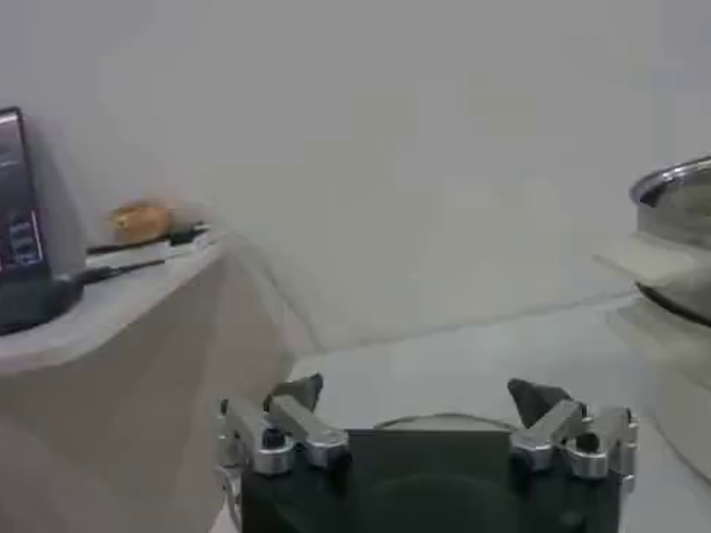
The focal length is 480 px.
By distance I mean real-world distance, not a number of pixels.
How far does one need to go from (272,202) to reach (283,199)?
0.055 ft

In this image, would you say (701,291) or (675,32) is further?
(675,32)

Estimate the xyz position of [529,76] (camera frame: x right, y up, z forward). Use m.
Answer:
(0.234, 0.257, 0.627)

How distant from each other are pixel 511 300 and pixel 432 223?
16.7 cm

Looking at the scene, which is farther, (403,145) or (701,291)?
(403,145)

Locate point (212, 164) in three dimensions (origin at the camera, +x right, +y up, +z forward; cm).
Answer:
(-21.3, 15.3, 74.1)

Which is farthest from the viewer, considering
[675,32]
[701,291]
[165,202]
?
[165,202]

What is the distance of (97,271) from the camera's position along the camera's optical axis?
0.68 m

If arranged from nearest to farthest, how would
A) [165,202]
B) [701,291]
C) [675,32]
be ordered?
[701,291] → [675,32] → [165,202]

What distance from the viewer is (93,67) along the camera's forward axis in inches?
29.30

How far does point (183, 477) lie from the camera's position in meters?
0.88

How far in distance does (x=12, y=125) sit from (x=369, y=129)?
1.812ft

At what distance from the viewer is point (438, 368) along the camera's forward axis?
626mm

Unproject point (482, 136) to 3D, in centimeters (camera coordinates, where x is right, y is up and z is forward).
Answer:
(17.9, 18.1, 65.7)

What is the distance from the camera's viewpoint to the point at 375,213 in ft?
2.33

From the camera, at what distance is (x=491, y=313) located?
71.2 cm

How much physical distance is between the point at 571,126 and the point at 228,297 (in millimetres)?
574

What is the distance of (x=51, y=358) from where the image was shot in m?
0.44

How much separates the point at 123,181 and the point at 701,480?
0.82m

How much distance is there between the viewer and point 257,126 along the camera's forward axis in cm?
71.5

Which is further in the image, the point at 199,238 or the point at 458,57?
the point at 199,238

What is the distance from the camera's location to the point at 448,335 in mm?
710

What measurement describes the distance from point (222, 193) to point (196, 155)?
6.7cm
